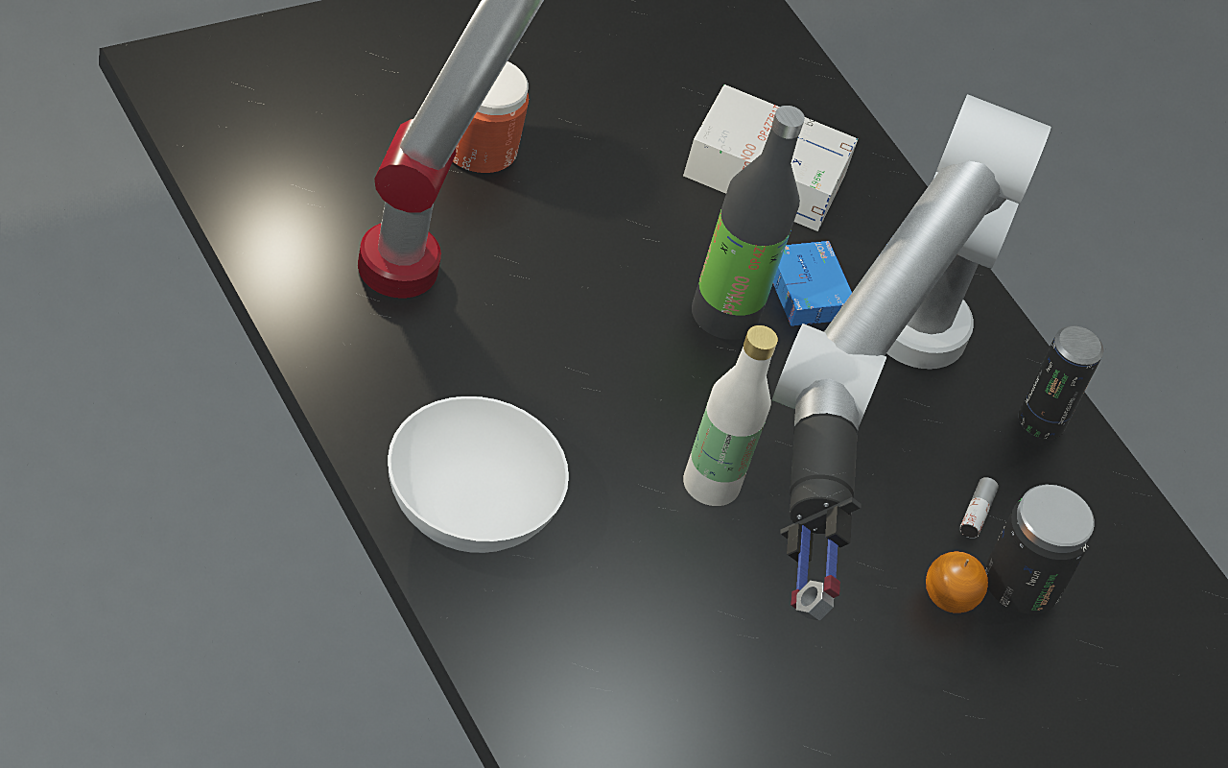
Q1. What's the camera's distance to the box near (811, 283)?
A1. Depth: 2.79 m.

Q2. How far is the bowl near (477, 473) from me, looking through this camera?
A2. Around 2.57 m.

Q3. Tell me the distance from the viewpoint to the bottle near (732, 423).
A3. Looks like 2.51 m.

